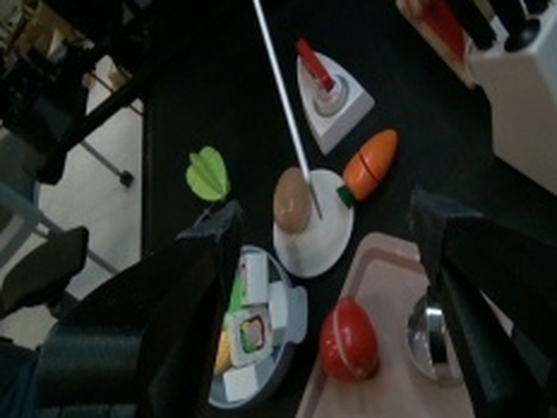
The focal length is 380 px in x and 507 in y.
Input: Could you tell me the width of the tomato?
Options: 26 millimetres | 14 millimetres | 48 millimetres
Output: 48 millimetres
Input: distance from the tomato @ column 349, row 342 to the carrot @ column 368, row 164?
Options: 142 millimetres | 225 millimetres | 356 millimetres
Output: 142 millimetres
Input: Which object, the carrot or the tomato, has more distance to the camera?
Options: the carrot | the tomato
Output: the carrot
